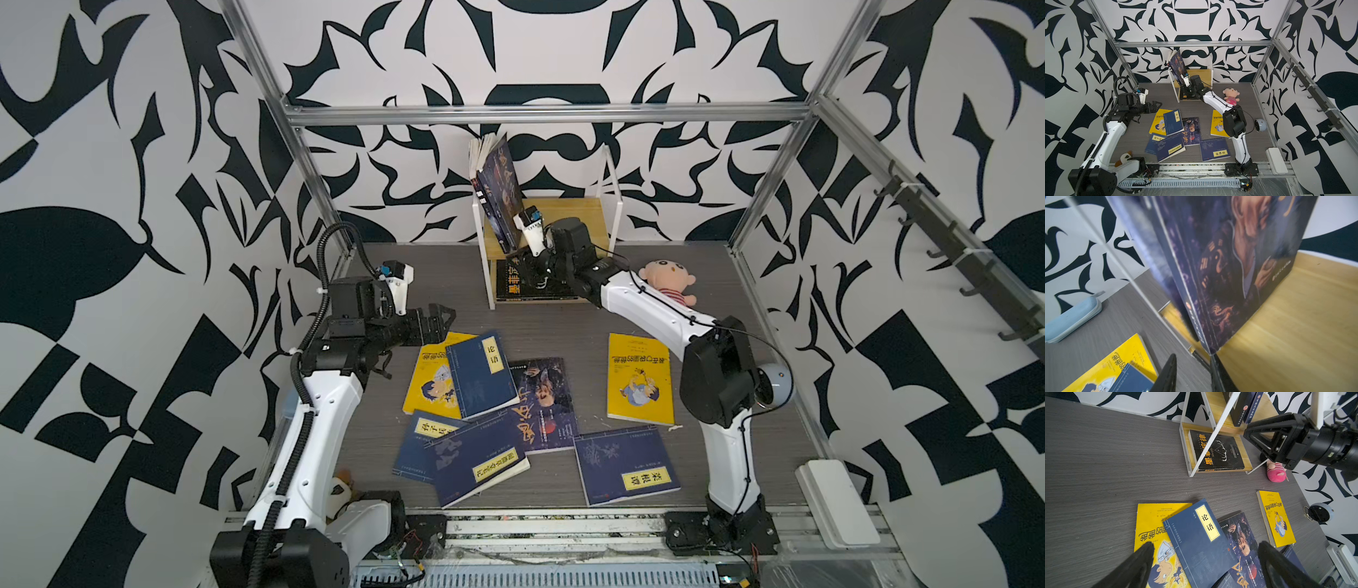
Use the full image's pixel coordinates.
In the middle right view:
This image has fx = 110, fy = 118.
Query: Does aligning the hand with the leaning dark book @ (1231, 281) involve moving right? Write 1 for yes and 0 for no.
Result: 1
